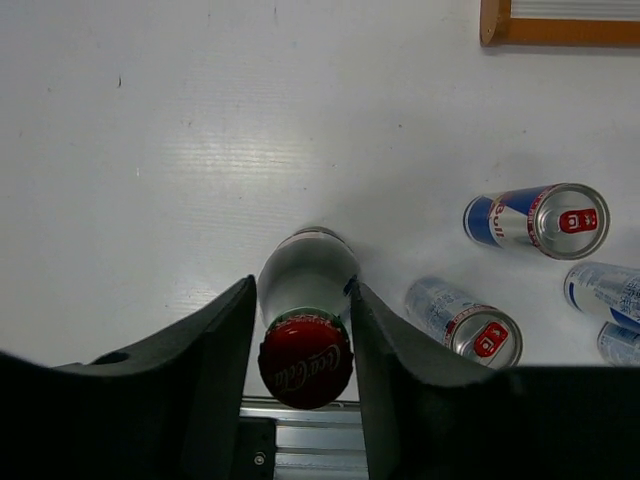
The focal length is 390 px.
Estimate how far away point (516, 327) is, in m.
0.265
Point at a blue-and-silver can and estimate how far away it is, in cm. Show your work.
Position in the image: (603, 290)
Endpoints: (600, 318), (609, 265)
Span in pixels = √((609 − 600)² + (318 − 265)²) = 54 px
Physical span ≈ 4.9 cm
Depth = focal length × physical span ÷ span in pixels = 390 × 4.9 ÷ 54 = 35.4 cm
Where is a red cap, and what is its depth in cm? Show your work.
Position in the image: (305, 359)
Endpoints: (294, 313), (317, 407)
Span in pixels = √((317 − 294)² + (407 − 313)²) = 97 px
Physical span ≈ 3.0 cm
Depth = focal length × physical span ÷ span in pixels = 390 × 3.0 ÷ 97 = 12.1 cm
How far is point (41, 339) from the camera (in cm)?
40.0
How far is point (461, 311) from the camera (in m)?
0.272
